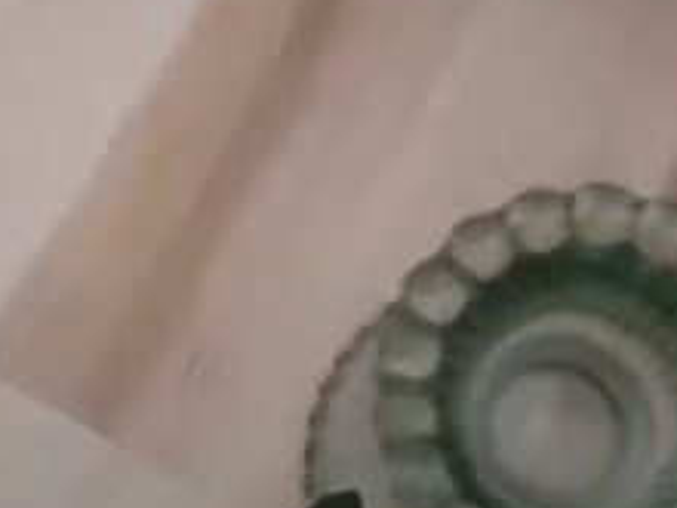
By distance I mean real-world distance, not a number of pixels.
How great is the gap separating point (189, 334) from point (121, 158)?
0.04 m

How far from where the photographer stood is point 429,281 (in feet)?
0.29

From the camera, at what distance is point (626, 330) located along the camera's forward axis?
3.60 inches

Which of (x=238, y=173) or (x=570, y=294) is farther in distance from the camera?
(x=238, y=173)

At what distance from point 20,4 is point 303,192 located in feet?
0.21

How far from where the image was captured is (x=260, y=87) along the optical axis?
0.627 ft

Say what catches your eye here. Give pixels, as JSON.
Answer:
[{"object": "greenish glass holder", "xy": [580, 426]}]

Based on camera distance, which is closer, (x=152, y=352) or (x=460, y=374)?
(x=460, y=374)

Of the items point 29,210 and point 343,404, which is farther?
point 29,210

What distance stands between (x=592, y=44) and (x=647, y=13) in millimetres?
12

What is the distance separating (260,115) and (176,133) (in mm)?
15

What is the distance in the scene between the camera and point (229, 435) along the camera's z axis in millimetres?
174

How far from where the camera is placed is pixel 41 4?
0.651ft

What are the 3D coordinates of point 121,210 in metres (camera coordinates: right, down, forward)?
(-0.039, -0.007, 0.186)

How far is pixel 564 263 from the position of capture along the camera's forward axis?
0.09 metres

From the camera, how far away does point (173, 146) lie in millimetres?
189

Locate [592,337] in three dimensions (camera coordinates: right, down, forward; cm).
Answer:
(2.4, 0.8, 9.2)

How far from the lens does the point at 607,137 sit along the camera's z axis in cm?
18.4
